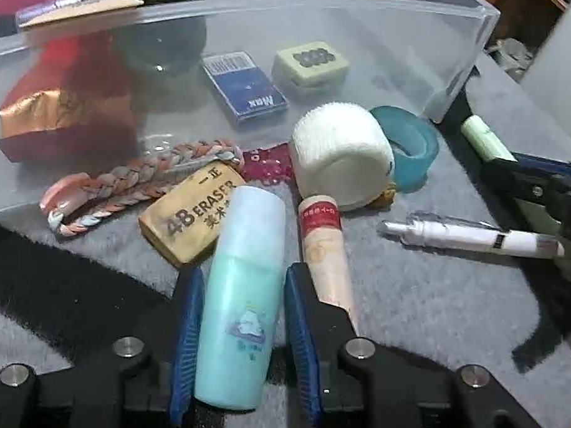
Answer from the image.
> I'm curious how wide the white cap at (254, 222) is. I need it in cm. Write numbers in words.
Two centimetres
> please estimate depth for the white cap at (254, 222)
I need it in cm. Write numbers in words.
Twelve centimetres
